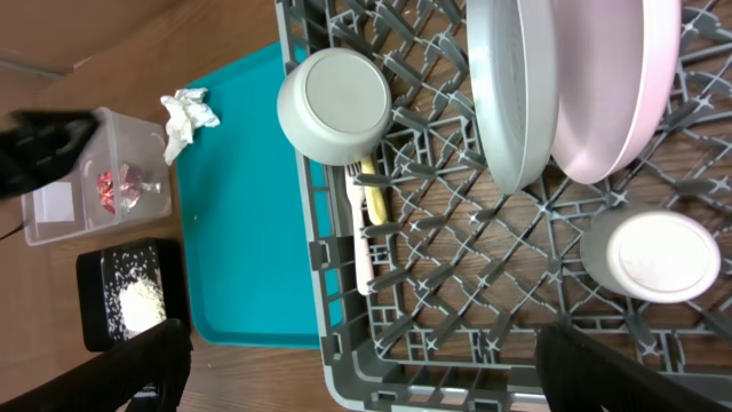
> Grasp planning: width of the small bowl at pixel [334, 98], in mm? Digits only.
114
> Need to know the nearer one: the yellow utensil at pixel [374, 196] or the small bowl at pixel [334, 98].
small bowl
